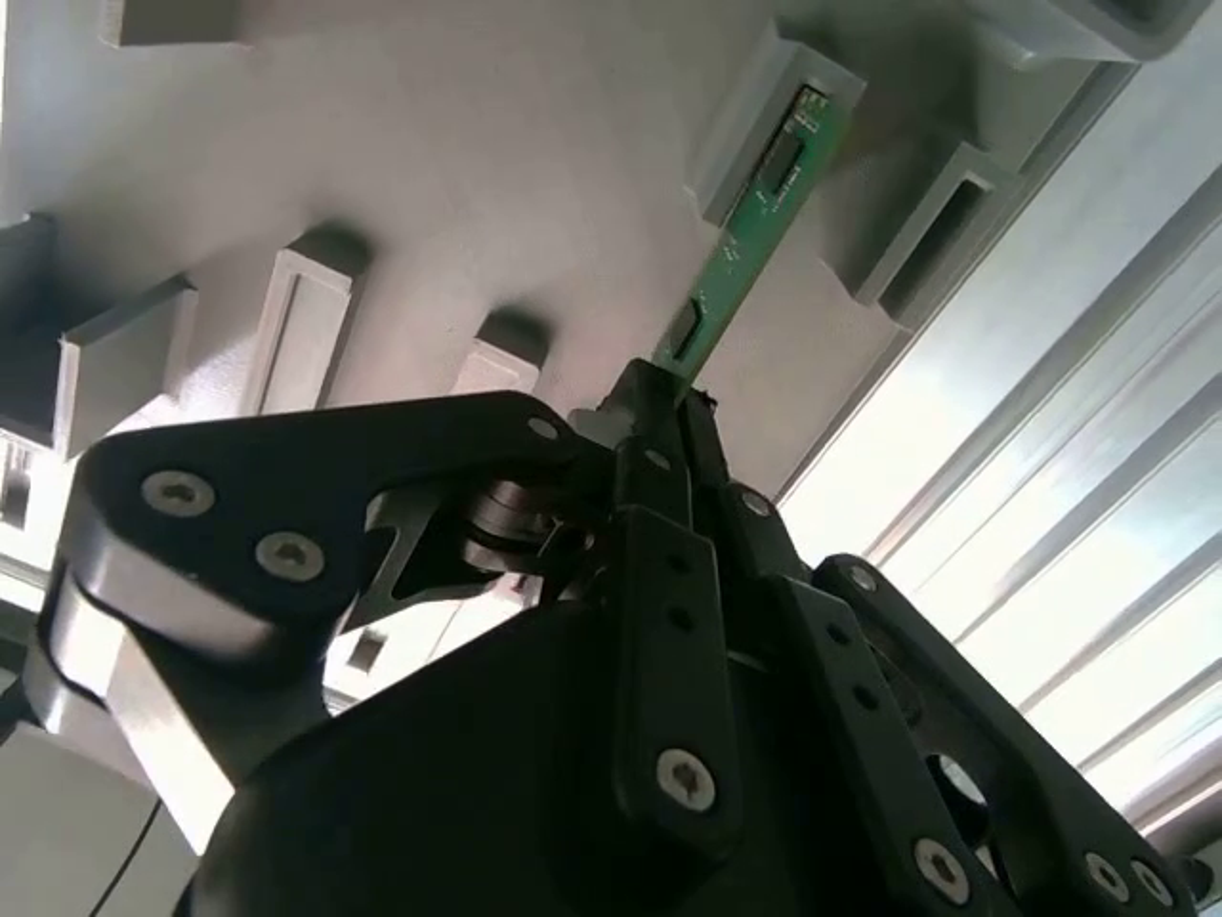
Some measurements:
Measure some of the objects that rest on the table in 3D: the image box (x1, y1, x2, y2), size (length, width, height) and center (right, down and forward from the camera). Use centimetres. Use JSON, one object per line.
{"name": "gray plastic slot holder", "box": [687, 23, 865, 225], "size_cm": [3.7, 1.7, 2.6], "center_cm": [2.8, -6.5, 15.0]}
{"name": "gray plastic slot holder", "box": [850, 141, 1014, 327], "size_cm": [3.3, 1.5, 2.8], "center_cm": [6.4, -4.9, 15.7]}

